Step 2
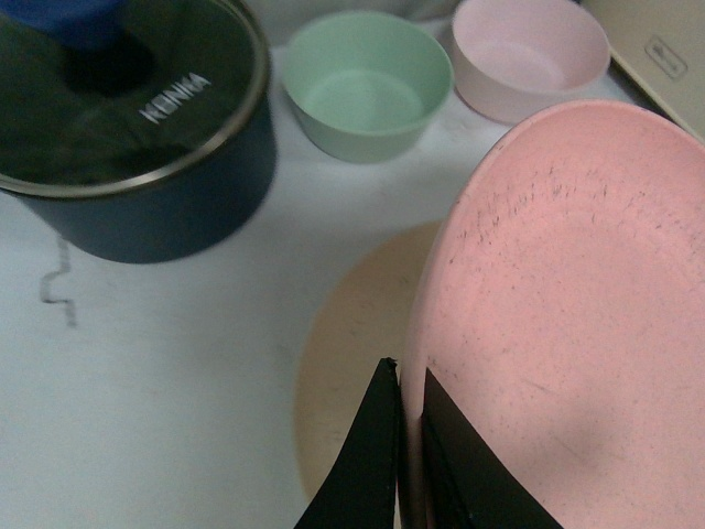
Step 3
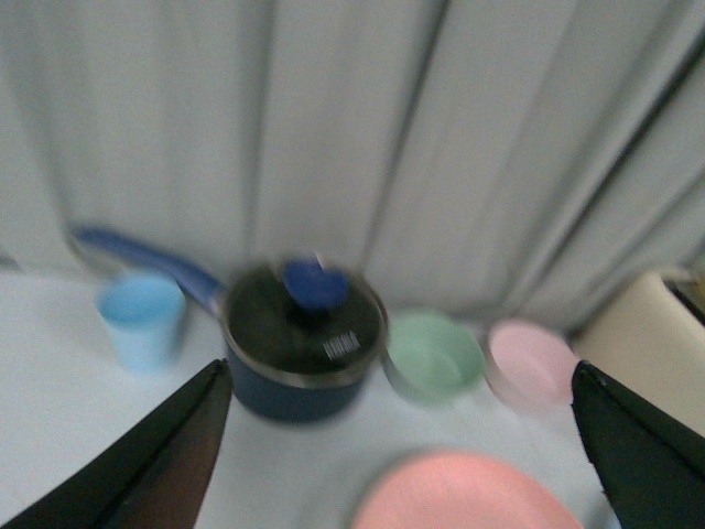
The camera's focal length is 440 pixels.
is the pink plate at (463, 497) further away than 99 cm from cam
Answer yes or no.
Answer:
No.
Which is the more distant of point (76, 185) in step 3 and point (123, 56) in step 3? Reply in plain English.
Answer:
Point (76, 185) in step 3 is more distant.
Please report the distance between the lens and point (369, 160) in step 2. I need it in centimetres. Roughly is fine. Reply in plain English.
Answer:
Roughly 31 cm from the viewpoint.
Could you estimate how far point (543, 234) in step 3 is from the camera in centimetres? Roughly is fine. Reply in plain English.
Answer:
Around 48 cm.
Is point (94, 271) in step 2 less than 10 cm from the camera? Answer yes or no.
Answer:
No.
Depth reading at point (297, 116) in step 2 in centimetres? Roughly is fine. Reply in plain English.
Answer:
31 cm.
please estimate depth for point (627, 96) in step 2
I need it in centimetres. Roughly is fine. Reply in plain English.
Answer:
Its depth is about 37 cm.
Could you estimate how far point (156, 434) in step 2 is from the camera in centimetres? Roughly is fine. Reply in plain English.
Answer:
23 cm.
